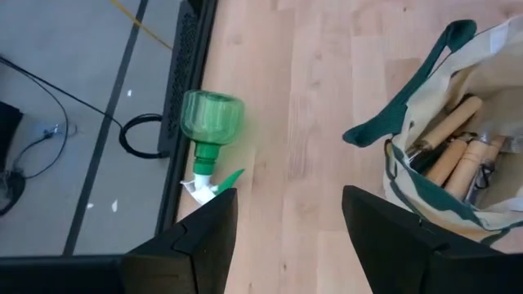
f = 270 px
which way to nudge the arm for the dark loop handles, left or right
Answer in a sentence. Pretty sure it's right.
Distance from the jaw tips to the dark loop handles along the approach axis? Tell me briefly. Roughly 14.5cm.
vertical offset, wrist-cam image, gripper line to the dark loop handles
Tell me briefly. Approximately 2.5cm up.
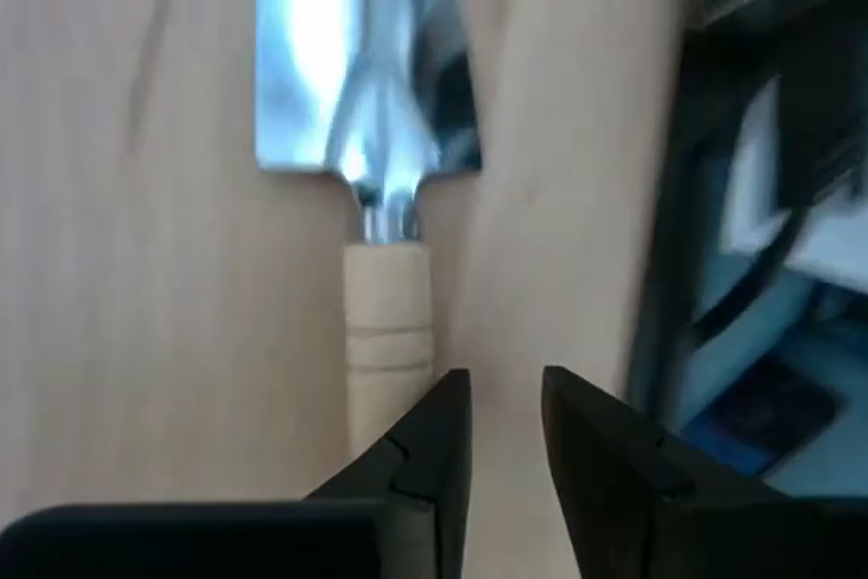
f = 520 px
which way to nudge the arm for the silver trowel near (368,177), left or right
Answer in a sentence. Pretty sure it's left.
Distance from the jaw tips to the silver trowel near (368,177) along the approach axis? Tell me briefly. Roughly 1.1cm.
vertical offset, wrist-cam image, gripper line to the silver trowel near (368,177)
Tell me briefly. Approximately 4.2cm up.
